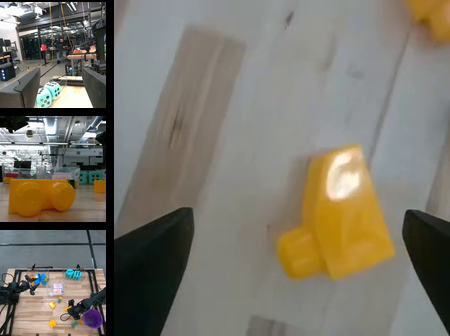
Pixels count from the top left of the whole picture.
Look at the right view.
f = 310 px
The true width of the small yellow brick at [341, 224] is 56 mm.
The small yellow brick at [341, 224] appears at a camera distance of 158 mm.
